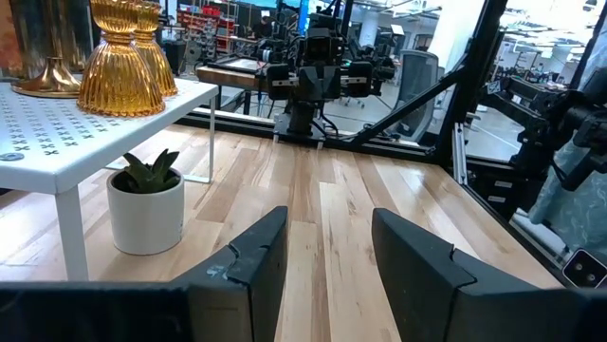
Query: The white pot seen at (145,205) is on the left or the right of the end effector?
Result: left
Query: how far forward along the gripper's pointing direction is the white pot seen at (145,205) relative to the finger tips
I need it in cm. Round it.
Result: 19
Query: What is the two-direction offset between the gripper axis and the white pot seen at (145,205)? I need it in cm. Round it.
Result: left: 17 / down: 8
